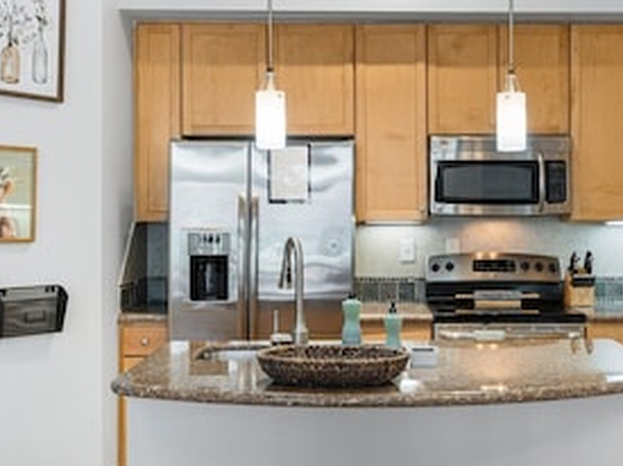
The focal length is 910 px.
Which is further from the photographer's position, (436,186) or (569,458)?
(436,186)

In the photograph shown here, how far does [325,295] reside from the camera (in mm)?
4258

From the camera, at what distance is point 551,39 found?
14.8 feet

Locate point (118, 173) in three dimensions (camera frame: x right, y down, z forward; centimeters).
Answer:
(-90, -29, 440)

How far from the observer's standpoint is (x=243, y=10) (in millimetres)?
4419

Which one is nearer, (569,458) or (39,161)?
(569,458)

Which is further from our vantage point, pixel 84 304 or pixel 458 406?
pixel 84 304

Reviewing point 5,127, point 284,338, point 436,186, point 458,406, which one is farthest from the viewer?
point 436,186

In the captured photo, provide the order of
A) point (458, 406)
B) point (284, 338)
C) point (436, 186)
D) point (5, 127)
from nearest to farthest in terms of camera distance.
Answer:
1. point (458, 406)
2. point (284, 338)
3. point (5, 127)
4. point (436, 186)

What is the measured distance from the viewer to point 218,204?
4236mm

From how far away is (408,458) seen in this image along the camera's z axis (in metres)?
2.56

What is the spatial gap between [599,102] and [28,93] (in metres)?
2.69

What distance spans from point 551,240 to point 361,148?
118 centimetres

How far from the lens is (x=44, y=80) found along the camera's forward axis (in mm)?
3898

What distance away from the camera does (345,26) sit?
4576 millimetres

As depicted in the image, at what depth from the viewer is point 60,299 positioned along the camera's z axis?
3.92m

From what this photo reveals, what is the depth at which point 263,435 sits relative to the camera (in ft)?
8.48

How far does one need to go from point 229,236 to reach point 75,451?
113 cm

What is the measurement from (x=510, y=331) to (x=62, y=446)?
2.06 meters

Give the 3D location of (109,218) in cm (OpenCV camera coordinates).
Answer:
(-91, -7, 426)

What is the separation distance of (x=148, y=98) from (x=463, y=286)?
6.07ft

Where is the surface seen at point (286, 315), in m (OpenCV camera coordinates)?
(-0.11, 0.38, 4.25)

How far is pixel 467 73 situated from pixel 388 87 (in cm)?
41
